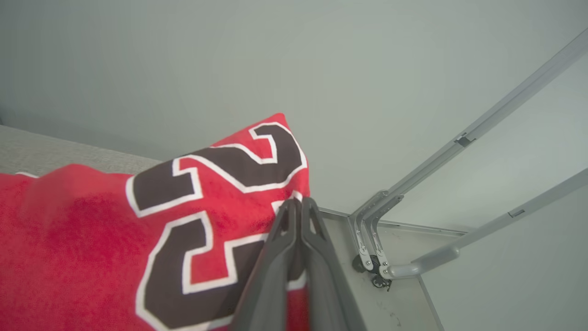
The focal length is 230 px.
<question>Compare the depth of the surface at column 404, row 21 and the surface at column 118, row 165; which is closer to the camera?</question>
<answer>the surface at column 118, row 165</answer>
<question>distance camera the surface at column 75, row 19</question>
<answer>32.0 centimetres</answer>
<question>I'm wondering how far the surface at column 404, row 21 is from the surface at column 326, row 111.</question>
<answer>21.0 centimetres</answer>
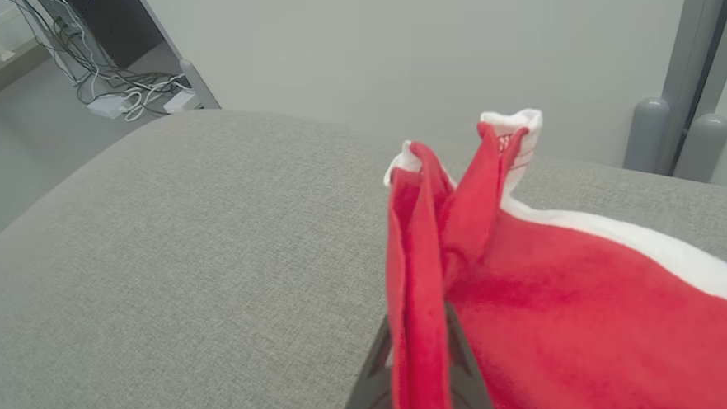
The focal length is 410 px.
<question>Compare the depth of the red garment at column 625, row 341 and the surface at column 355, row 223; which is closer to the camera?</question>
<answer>the red garment at column 625, row 341</answer>
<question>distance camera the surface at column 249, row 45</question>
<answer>88.1 centimetres</answer>
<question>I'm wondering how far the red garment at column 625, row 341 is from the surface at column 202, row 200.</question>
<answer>31.1 centimetres</answer>
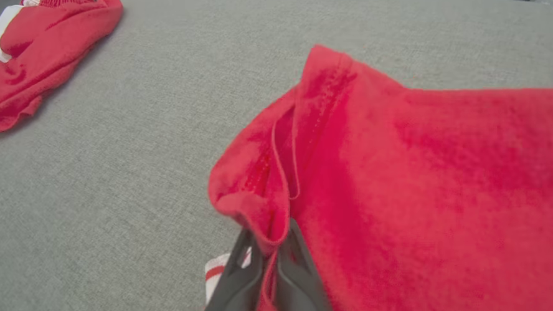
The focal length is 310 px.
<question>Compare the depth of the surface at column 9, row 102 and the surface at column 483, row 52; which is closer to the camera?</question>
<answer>the surface at column 483, row 52</answer>
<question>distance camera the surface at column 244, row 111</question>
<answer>20.9 centimetres</answer>
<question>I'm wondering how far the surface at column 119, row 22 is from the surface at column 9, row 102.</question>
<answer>16.9 centimetres</answer>
